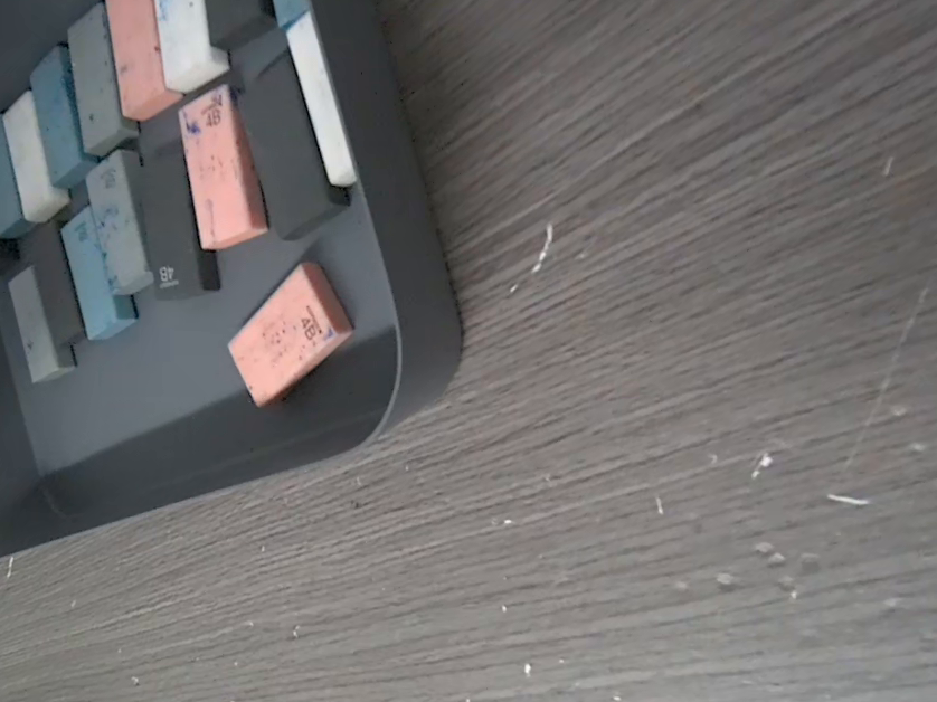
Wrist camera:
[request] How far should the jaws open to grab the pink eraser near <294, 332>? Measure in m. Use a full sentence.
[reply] The physical width of the pink eraser near <294, 332> comes out to 0.028 m.
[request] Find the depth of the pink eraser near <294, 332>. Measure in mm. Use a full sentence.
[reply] The pink eraser near <294, 332> has a depth from the camera of 245 mm.
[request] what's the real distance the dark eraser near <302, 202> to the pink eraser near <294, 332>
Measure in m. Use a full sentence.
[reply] In the real scene, the dark eraser near <302, 202> and the pink eraser near <294, 332> are separated by 0.038 m, point to point.
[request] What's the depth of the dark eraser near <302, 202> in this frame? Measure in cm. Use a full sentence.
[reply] From the viewpoint of this photo, the dark eraser near <302, 202> is 23.5 cm away.
